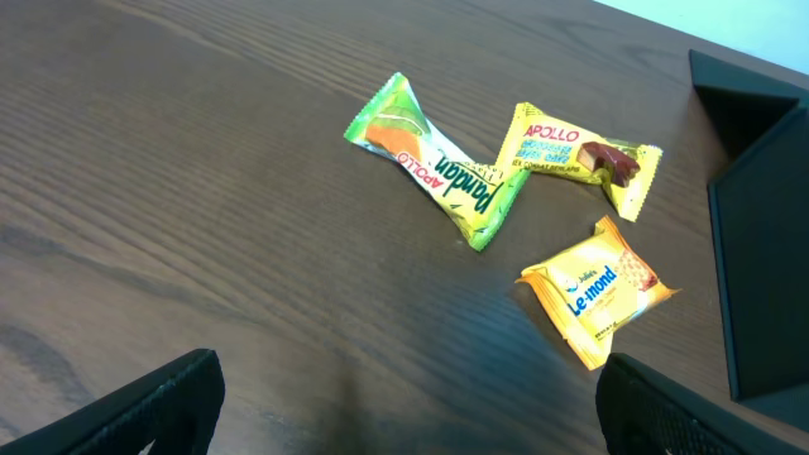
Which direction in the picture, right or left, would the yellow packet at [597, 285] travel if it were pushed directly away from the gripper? right
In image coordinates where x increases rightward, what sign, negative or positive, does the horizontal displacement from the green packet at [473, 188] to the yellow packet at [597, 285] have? positive
